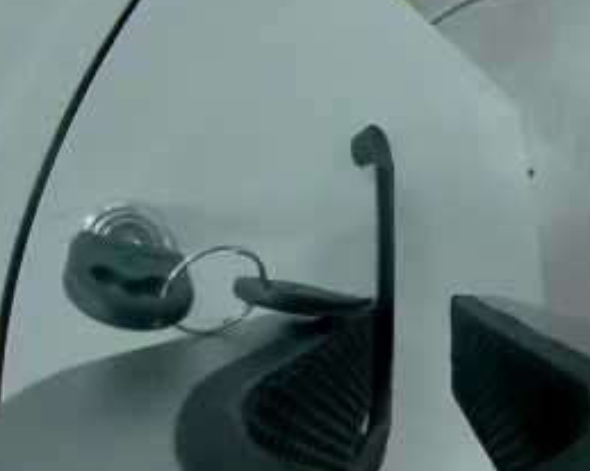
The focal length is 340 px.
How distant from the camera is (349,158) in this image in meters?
0.119

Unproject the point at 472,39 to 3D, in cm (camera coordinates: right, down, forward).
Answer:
(17.6, -19.8, 27.9)

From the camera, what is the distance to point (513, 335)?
7.1cm

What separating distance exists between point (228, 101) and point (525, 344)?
0.323 feet

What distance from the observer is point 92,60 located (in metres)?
0.078

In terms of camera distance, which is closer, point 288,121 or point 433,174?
point 288,121

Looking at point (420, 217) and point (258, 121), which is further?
point (420, 217)

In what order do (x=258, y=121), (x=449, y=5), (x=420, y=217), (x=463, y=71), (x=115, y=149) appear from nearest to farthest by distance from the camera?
1. (x=115, y=149)
2. (x=258, y=121)
3. (x=420, y=217)
4. (x=463, y=71)
5. (x=449, y=5)

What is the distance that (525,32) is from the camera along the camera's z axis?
22.7 cm

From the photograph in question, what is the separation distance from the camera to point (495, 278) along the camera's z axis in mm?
155

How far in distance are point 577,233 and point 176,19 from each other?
25.1cm

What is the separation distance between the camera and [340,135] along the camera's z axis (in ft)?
0.381

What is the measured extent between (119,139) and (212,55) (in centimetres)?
3.7

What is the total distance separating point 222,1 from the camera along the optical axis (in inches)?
3.83

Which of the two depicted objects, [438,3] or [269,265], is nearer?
[269,265]

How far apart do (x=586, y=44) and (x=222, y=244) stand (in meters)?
0.297

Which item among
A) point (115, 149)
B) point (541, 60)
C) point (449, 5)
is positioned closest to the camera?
point (115, 149)

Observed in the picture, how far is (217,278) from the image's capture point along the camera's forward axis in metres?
0.094

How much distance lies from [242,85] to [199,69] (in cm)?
1.4

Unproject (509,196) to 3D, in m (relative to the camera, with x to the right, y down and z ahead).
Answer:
(0.125, -0.018, 0.178)

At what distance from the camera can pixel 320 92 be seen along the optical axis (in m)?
0.113

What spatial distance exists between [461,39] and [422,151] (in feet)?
0.846

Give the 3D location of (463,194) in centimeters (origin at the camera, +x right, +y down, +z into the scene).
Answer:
(7.8, -1.7, 15.0)
